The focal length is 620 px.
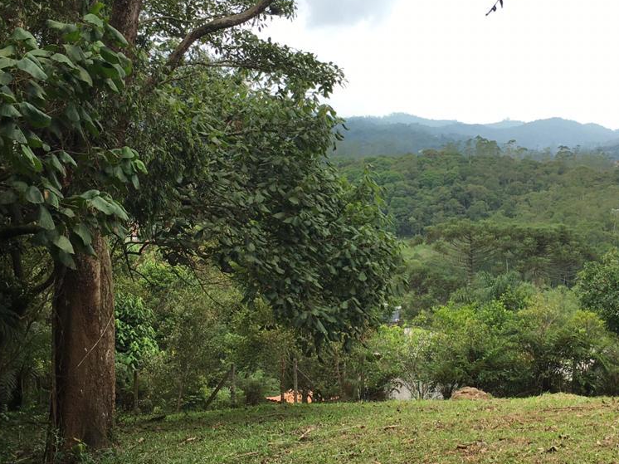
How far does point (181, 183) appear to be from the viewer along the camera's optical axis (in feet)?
22.1

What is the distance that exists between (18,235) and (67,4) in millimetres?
2241

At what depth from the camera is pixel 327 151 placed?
8.60 meters

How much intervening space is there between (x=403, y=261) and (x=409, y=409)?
2.10m

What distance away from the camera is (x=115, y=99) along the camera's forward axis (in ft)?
17.6

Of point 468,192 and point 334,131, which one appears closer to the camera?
point 334,131

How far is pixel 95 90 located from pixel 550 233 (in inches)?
1580

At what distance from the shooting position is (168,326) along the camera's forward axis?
41.8ft

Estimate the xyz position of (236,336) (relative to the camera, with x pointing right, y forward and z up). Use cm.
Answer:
(-149, 1347, -218)

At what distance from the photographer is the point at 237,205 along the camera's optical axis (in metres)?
7.43

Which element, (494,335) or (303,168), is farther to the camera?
(494,335)

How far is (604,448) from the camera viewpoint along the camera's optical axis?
15.2 ft

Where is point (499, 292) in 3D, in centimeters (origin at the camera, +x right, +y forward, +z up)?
(953, 3033, -303)

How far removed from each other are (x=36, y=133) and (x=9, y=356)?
21.3 ft

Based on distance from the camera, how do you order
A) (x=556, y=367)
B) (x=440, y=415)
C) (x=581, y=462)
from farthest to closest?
(x=556, y=367) > (x=440, y=415) > (x=581, y=462)

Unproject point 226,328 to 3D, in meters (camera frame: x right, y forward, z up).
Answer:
(-1.72, 13.85, -2.06)

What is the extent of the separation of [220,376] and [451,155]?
57.7m

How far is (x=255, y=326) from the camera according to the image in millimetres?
12594

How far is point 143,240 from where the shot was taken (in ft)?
23.7

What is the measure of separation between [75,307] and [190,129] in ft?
6.71

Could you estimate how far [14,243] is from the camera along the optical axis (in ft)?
21.8

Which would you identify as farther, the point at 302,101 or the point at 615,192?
the point at 615,192

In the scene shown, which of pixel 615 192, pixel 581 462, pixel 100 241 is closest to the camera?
pixel 581 462
